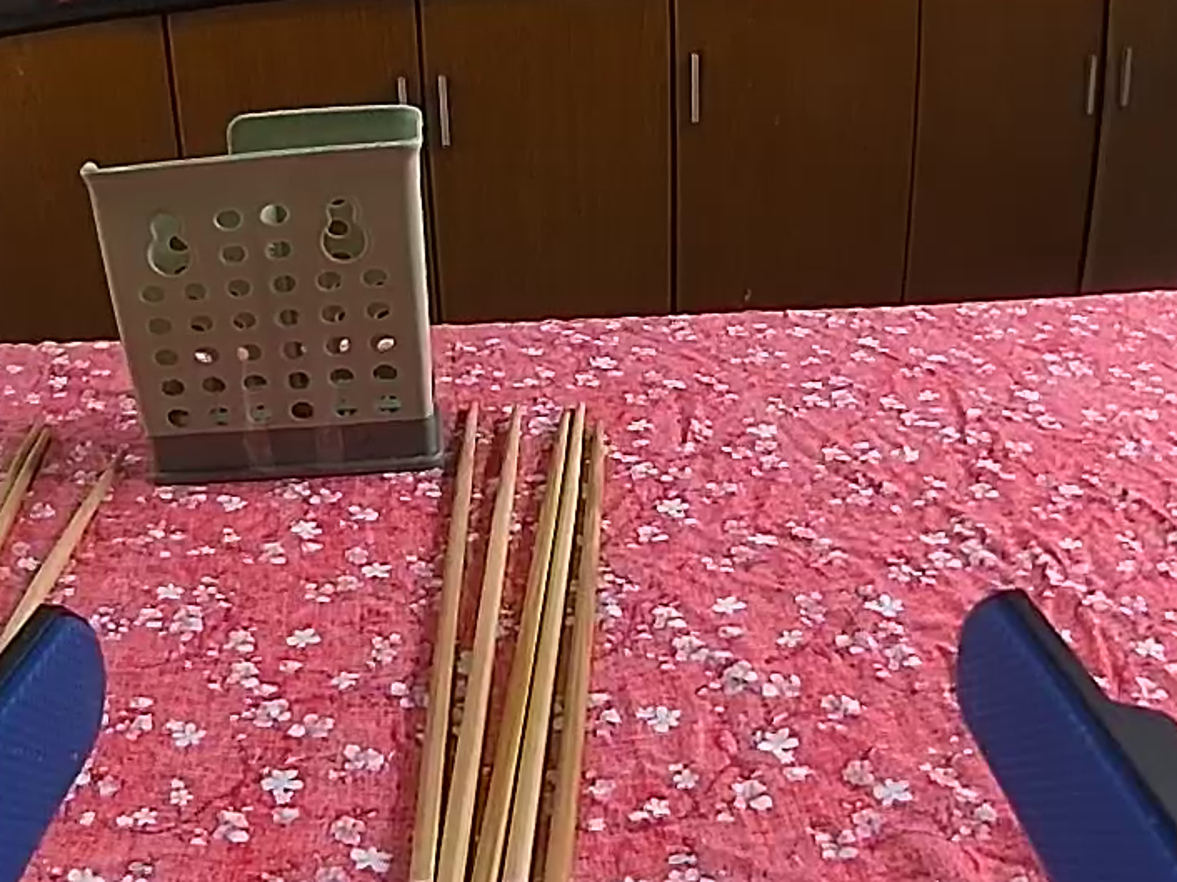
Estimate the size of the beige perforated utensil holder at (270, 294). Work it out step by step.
True size ≈ 15.3 cm
Opposite edges: (249, 115), (272, 476)
Size in the image = √((272 − 249)² + (476 − 115)²) = 362 px
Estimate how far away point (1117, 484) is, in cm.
38.6
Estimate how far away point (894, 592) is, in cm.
33.5
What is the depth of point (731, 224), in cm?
161.4
